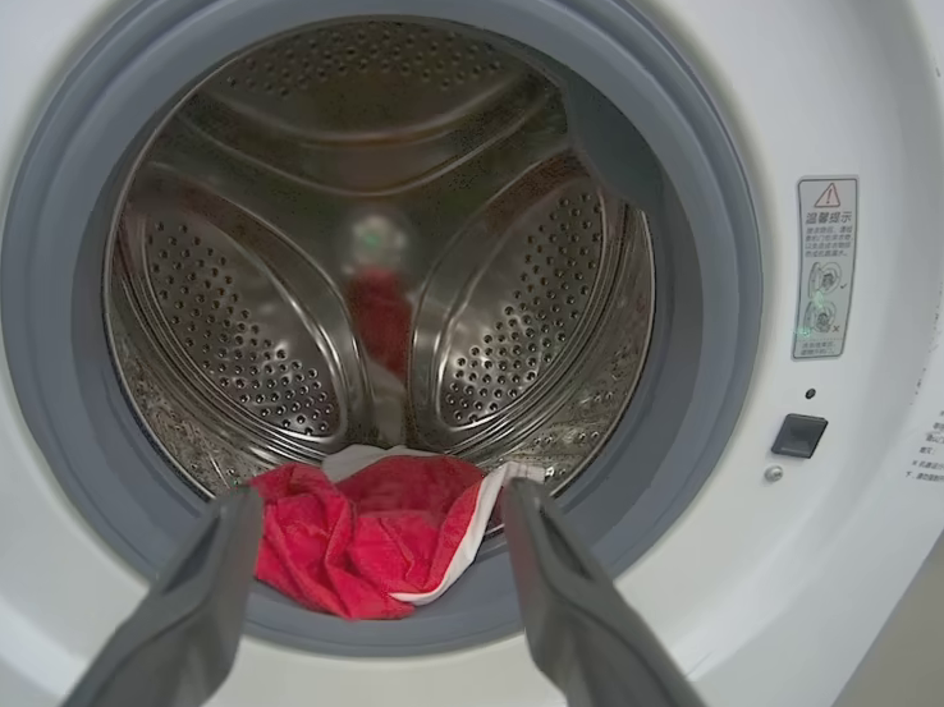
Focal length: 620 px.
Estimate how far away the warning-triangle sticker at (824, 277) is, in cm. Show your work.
Real size ≈ 8.1 cm
Opposite edges: (821, 358), (829, 178)
Size in the image = √((829 − 821)² + (358 − 178)²) = 180 px
Depth = focal length × real size / size in the image = 620 × 8.1 / 180 = 27.9 cm
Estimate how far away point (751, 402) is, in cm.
30.1
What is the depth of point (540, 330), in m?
0.630
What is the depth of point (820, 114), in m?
0.242
